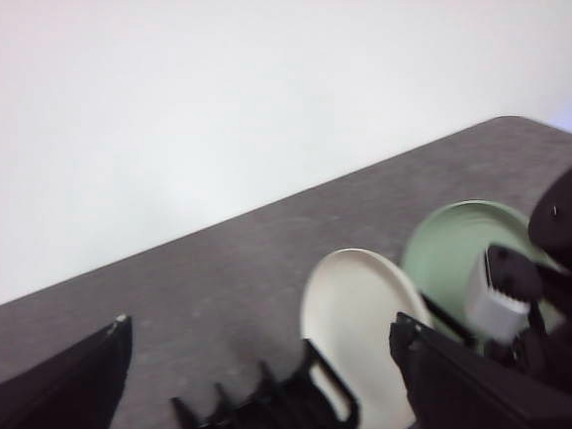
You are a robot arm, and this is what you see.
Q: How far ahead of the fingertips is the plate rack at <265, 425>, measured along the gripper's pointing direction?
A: ~309 mm
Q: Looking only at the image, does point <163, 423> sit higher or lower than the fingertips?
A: lower
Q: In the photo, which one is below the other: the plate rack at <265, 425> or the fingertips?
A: the plate rack at <265, 425>
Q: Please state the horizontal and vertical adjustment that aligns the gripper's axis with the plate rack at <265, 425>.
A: right by 3 mm, down by 324 mm
